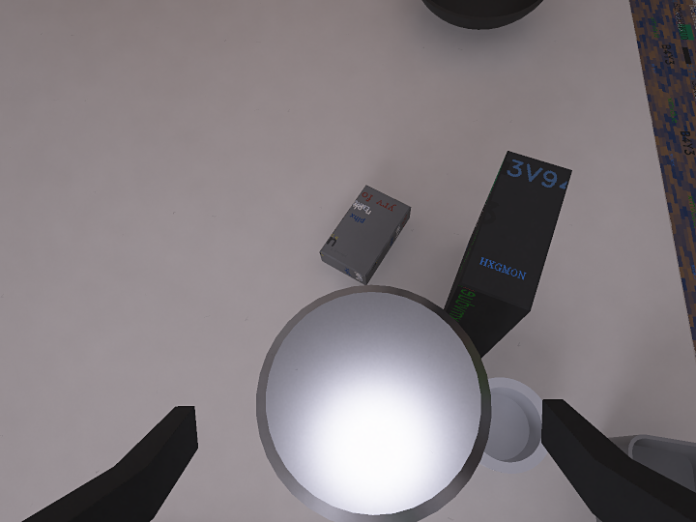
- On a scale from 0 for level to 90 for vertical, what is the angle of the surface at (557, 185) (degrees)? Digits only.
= 0
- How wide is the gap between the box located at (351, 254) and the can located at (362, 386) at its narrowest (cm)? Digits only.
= 4
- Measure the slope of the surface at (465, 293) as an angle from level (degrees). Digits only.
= 90
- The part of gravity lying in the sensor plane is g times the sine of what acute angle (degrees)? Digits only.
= 24
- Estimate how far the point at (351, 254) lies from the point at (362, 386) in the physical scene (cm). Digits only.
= 13
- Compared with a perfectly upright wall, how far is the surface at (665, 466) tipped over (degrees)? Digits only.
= 90
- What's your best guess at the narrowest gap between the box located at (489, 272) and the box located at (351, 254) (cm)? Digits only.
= 4
